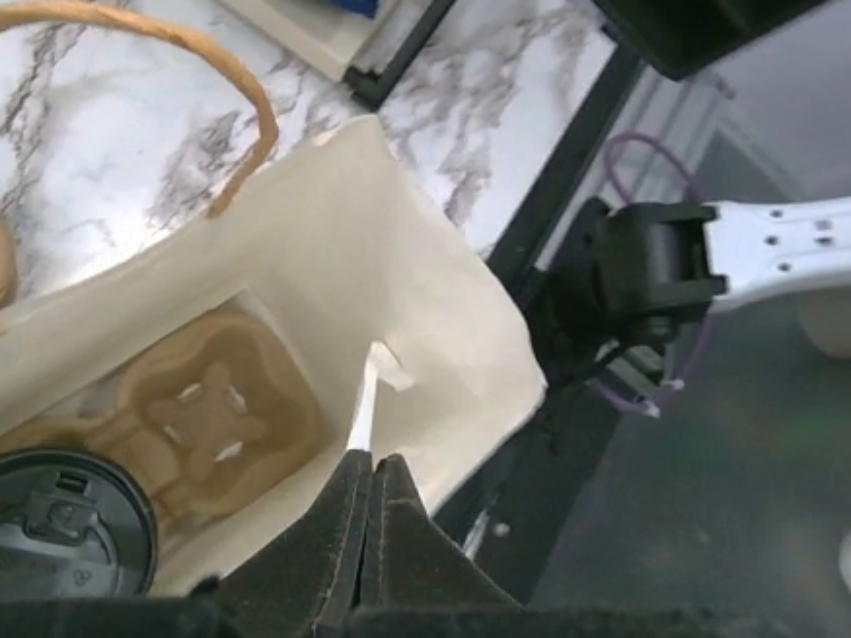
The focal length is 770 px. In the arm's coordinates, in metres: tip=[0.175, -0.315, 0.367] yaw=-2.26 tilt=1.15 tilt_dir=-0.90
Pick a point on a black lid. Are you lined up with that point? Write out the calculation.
Black lid: pixel (49, 520)
Where the gripper would land if it went straight down: (164, 522)
Gap right in the image: about -0.059 m
Gap up in the image: about -0.003 m
Image right, in the arm's axes = (cos(yaw), sin(yaw)) = (cos(-2.26), sin(-2.26)) = (-0.636, -0.772)
Image up, in the arm's axes = (-sin(yaw), cos(yaw)) = (0.772, -0.636)
Move = gap right * image right + gap up * image up = -0.059 * (-0.636, -0.772) + (-0.003) * (0.772, -0.636) = (0.035, 0.047) m
Goal = tip + move = (0.175, -0.315) + (0.035, 0.047) = (0.210, -0.268) m
Length of the move = sqrt(0.035^2 + 0.047^2) = 0.059 m
Lined up (within 0.02 m)? 0.059 >= 0.02, so no
